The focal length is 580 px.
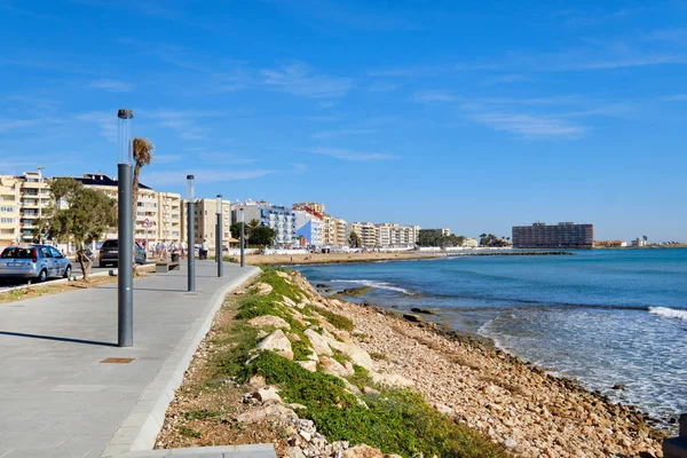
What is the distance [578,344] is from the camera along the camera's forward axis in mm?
19609

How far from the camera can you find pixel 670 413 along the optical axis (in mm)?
11766

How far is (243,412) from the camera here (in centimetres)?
550

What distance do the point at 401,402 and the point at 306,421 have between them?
280 cm

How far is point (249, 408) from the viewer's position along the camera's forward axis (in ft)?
18.4

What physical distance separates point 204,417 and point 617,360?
49.4 feet

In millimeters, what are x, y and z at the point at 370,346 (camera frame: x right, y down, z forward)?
(692, 3019, 14883)

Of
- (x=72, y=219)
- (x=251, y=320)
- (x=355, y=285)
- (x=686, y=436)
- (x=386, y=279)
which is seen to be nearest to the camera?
(x=686, y=436)

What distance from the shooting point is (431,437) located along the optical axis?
21.6ft

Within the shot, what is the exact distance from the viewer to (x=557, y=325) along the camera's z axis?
24.3m

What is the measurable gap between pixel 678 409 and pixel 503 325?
12.4 metres

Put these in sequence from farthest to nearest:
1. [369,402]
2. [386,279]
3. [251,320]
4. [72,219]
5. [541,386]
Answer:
1. [386,279]
2. [72,219]
3. [541,386]
4. [251,320]
5. [369,402]

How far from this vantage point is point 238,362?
24.8 feet

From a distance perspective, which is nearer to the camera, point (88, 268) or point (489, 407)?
point (489, 407)

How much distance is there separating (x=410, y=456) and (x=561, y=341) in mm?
16202

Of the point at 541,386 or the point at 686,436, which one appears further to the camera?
the point at 541,386

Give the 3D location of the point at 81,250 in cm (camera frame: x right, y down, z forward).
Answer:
(-941, 76, 2080)

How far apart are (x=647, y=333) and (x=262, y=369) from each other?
20.1 meters

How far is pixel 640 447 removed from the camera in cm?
952

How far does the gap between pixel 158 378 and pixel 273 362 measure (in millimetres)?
1396

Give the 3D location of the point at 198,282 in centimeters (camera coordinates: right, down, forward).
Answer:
(-525, 193, 2095)

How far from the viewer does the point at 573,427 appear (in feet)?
33.1

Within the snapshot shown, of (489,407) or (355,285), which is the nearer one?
(489,407)
